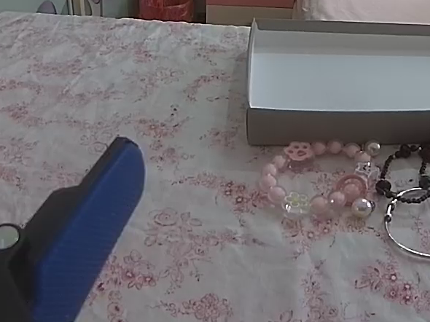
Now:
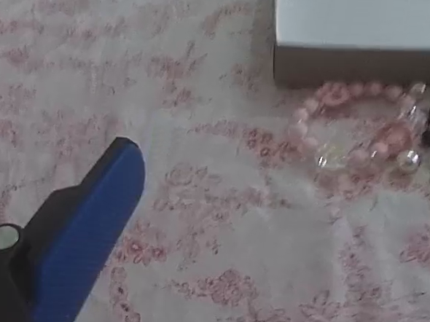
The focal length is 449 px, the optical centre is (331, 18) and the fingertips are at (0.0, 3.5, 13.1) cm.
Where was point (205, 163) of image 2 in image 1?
[188, 208]
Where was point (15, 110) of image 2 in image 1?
[18, 159]
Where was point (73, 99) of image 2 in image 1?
[70, 152]
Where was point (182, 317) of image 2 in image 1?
out of view
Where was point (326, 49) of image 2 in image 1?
[295, 111]
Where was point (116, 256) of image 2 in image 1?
[112, 281]
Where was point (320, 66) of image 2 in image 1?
[288, 127]
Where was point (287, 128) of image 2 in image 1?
[258, 180]
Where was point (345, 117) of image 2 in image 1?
[308, 171]
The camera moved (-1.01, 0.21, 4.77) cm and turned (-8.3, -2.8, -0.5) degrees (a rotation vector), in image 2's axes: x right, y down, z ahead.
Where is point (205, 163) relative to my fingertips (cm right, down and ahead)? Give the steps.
Match in image 1: (188, 208)
Lens distortion: too large to triangulate
Estimated depth ≈ 23.9 cm
Right of the camera ≈ -7.2 cm
Down from the camera ≈ 8.3 cm
Offset = (right, down, depth) - fingertips = (-7.2, 8.3, 23.9) - (0.0, 3.5, 13.1) = (-7.2, 4.8, 10.8) cm
Is that point where the fingertips would close? no
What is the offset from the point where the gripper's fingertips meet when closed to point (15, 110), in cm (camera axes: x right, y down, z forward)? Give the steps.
Match in image 1: (18, 159)
Lens distortion: too large to triangulate
Estimated depth ≈ 25.0 cm
Right of the camera ≈ -21.9 cm
Down from the camera ≈ 6.4 cm
Offset = (right, down, depth) - fingertips = (-21.9, 6.4, 25.0) - (0.0, 3.5, 13.1) = (-21.9, 2.9, 11.9) cm
Is that point where the fingertips would close? no
